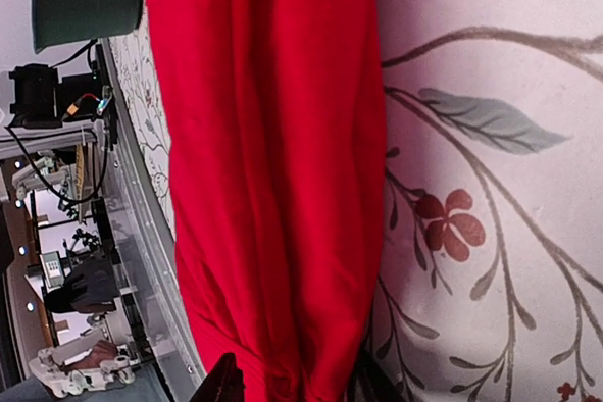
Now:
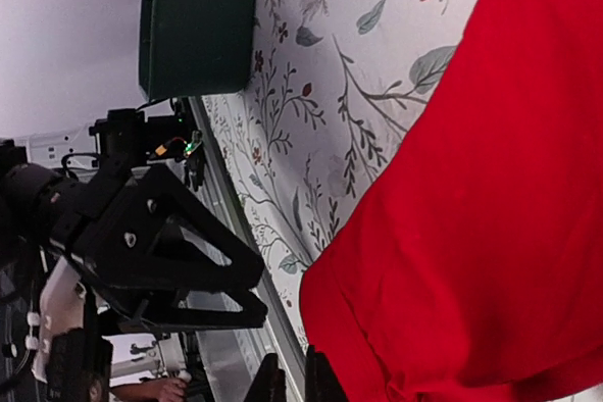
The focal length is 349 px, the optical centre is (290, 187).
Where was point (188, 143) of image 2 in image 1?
[100, 100]
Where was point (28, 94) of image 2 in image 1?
out of view
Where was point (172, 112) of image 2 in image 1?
[89, 71]
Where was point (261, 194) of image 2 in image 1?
[154, 139]
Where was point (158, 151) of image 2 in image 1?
[70, 110]
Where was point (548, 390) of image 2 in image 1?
moved
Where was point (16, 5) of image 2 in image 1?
out of view
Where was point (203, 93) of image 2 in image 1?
[92, 36]
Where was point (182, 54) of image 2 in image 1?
out of view
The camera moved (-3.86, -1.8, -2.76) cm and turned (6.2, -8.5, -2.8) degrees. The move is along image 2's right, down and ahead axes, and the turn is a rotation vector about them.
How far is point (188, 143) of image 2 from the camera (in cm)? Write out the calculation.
Same point in image 1: (100, 100)
Lens distortion: too large to triangulate
Depth by eye ~ 49.4 cm
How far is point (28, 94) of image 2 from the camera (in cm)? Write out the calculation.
Same point in image 1: out of view, so can't triangulate
Depth by eye ~ 52.9 cm
